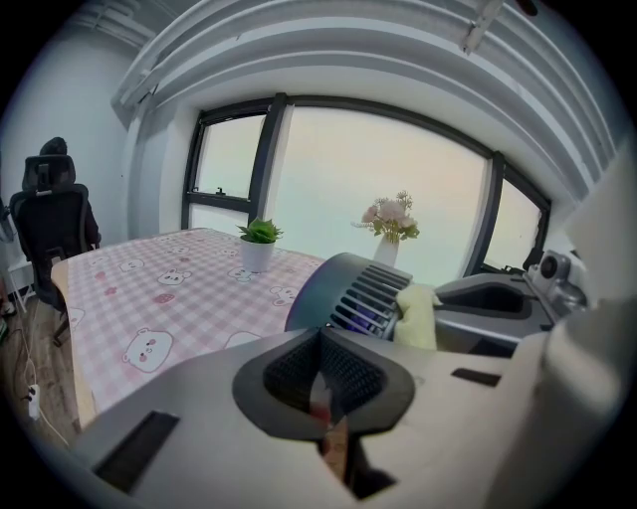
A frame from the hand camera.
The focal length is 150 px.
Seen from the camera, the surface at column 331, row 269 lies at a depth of 13.6 cm.
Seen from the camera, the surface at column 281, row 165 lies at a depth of 101.7 cm.
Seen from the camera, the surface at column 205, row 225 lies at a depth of 129.4 cm.
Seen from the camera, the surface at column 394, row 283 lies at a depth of 12.4 cm.
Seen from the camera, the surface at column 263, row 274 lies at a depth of 44.1 cm.
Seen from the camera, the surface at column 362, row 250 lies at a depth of 105.4 cm.
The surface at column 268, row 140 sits 89.1 cm from the camera.
